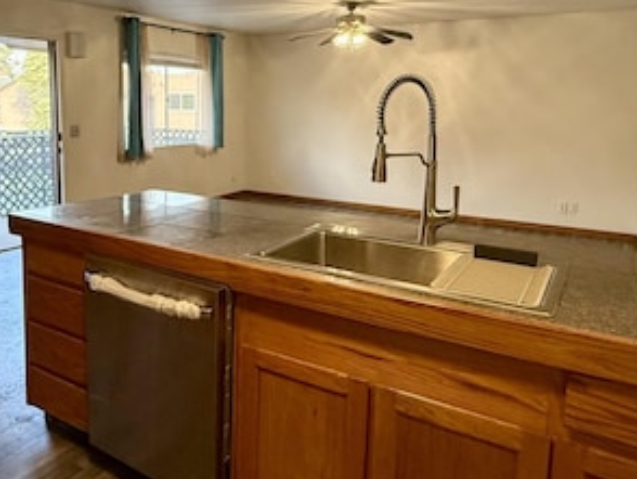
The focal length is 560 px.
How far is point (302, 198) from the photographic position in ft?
23.6

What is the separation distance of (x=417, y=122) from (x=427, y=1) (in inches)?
66.2

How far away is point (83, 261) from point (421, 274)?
118 cm

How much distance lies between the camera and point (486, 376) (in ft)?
4.53

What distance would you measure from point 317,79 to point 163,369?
220 inches

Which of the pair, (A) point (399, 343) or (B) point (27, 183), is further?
(B) point (27, 183)

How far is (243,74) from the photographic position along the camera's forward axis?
711cm

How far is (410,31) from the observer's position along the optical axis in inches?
239

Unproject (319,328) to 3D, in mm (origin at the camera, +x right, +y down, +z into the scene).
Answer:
(-14, 227, 1555)

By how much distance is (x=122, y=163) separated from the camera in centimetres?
547

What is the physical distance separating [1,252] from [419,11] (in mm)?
4406

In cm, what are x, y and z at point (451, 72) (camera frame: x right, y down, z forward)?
(135, -181, 600)

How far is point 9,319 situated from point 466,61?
16.2ft

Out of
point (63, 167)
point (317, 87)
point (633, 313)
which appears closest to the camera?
point (633, 313)

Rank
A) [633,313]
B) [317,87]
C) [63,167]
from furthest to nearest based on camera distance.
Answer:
[317,87] → [63,167] → [633,313]

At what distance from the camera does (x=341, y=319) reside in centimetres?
152

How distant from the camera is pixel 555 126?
18.9 ft

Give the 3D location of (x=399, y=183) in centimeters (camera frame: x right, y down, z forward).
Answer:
(86, -70, 658)

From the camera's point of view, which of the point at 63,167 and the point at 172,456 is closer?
the point at 172,456

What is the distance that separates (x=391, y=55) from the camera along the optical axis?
20.5 ft

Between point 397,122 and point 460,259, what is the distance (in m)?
4.75

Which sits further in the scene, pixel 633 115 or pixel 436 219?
pixel 633 115

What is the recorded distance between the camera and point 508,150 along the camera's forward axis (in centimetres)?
598
